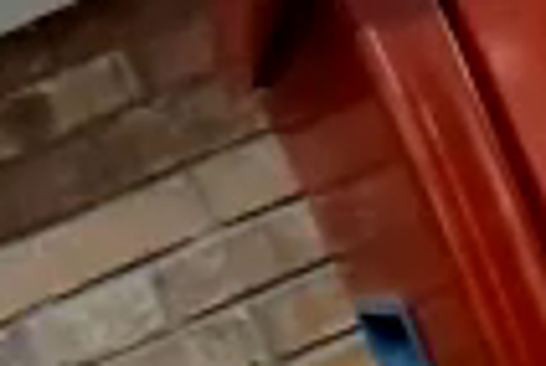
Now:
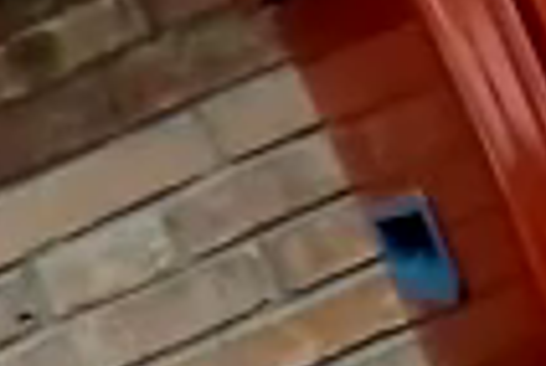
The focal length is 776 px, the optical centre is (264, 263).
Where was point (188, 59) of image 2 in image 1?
[180, 122]
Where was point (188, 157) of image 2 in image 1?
[179, 219]
